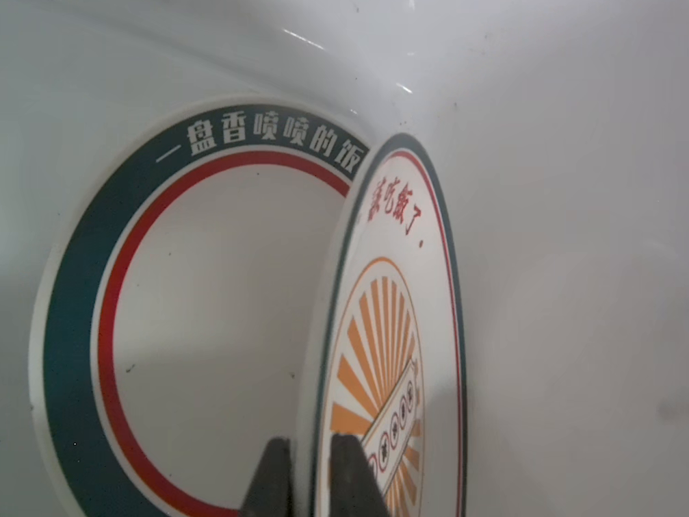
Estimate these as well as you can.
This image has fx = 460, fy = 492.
Question: Calculate the distance from the sunburst plate near [385, 333] to the ringed plate near [74, 333].
Answer: Straight line: 10.3 cm.

Question: Find the real distance, not the image one, between the spot at pixel [109, 309] and the spot at pixel [402, 114].
Answer: Somewhere around 19.4 cm.

Question: Please report the distance between the lens and the sunburst plate near [385, 333].
Answer: Its depth is about 15.2 cm.

Question: which one is more distant the spot at pixel [520, 283] or the spot at pixel [380, 442]
Answer: The spot at pixel [520, 283] is farther.

Question: nearer the camera? the ringed plate near [74, 333] or the spot at pixel [607, 458]
Answer: Looks like the ringed plate near [74, 333].

Question: What's the depth to the spot at pixel [402, 114]?
Answer: Roughly 27.8 cm from the viewpoint.

